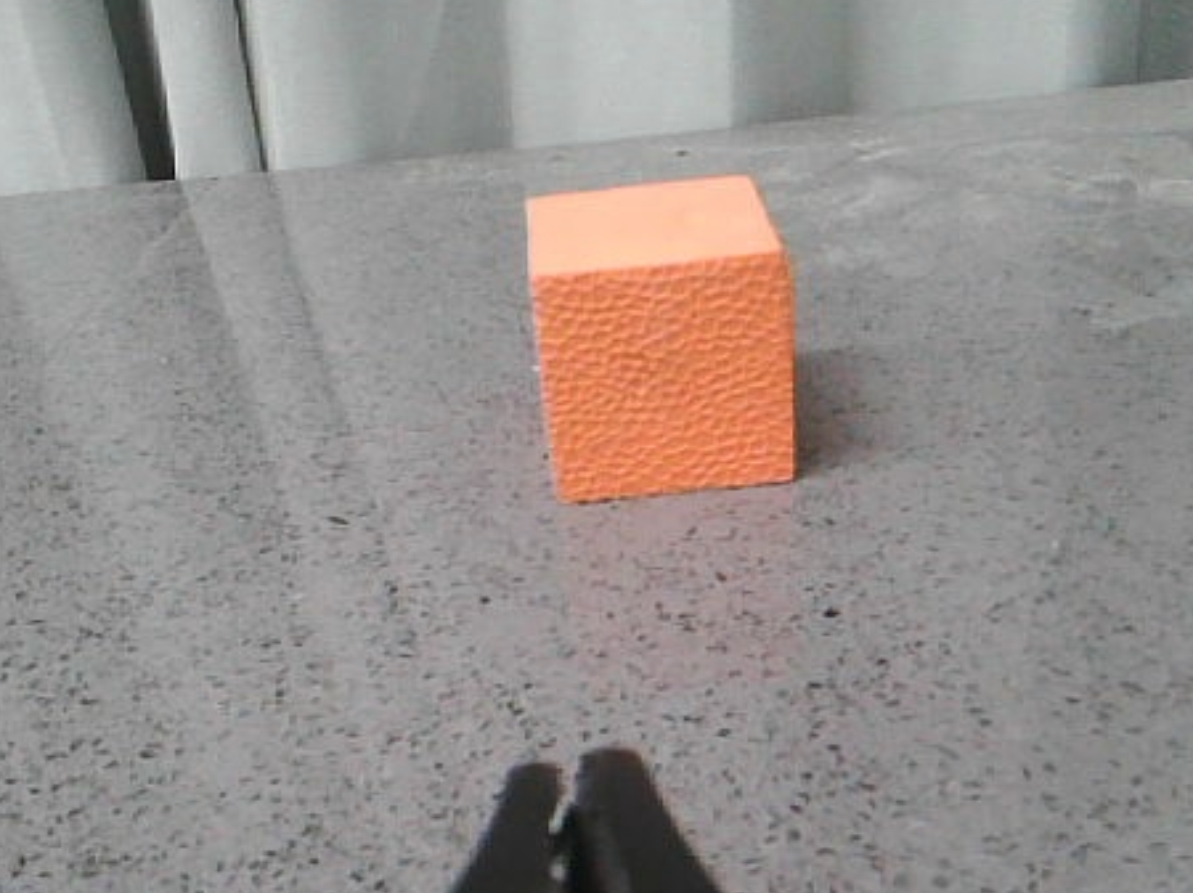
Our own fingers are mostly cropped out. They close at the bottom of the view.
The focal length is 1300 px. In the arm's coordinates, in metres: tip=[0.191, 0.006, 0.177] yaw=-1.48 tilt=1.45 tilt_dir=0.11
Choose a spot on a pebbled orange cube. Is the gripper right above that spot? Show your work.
Pebbled orange cube: at (661, 335)
Spot straight below the gripper: below the picture
Offset right in the picture ~ 0.014 m
Offset up in the picture ~ 0.194 m
Picture right, in the arm's axes = (cos(yaw), sin(yaw)) = (cos(-1.48), sin(-1.48)) = (0.091, -0.996)
Picture up, in the arm's axes = (-sin(yaw), cos(yaw)) = (0.996, 0.091)
Move = offset right * picture right + offset up * picture up = 0.014 * (0.091, -0.996) + 0.194 * (0.996, 0.091) = (0.194, 0.004) m
Goal = tip + move = (0.191, 0.006) + (0.194, 0.004) = (0.385, 0.010) m
Length of the move = sqrt(0.194**2 + 0.004**2) = 0.194 m
Lined up (within 0.02 m)? 0.194 >= 0.02, so no
